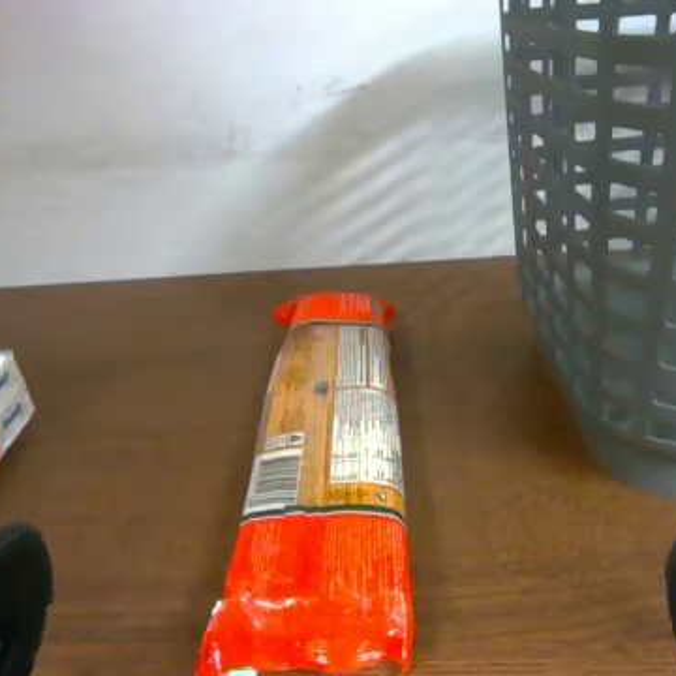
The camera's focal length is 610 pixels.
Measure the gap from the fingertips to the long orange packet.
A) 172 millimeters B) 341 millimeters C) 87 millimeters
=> A
